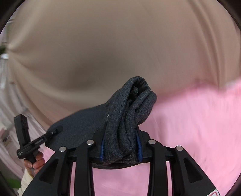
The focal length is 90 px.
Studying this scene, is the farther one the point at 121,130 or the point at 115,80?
the point at 115,80

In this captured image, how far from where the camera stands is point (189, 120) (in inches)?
8.88

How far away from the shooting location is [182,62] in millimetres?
255

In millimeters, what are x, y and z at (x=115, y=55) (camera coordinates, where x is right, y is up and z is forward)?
(-13, 131, 258)

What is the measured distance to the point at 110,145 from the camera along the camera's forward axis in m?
0.076

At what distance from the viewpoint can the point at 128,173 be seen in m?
0.216

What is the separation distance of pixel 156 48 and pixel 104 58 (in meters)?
0.163

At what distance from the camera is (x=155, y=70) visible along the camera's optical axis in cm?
28.3

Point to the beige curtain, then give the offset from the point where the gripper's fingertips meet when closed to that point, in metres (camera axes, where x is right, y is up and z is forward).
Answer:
(105,52), offset (-0.045, 0.178, 0.128)

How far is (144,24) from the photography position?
19.3 centimetres

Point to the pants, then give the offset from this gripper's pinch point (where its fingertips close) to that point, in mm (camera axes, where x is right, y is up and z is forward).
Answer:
[129,120], offset (10, 12, -27)

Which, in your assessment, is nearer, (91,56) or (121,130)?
(121,130)

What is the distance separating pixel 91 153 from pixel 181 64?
354mm

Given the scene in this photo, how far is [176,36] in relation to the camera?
19.6cm

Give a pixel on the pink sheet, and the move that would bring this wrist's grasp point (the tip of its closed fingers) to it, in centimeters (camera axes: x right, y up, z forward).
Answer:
(188, 128), offset (20.4, -5.1, 8.3)

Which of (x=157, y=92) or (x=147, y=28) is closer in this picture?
(x=147, y=28)

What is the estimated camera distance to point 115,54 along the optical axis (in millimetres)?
257

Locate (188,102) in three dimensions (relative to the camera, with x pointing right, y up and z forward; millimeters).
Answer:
(248, -11, 272)

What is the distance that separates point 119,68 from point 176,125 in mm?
258

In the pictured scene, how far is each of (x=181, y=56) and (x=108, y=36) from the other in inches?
9.66
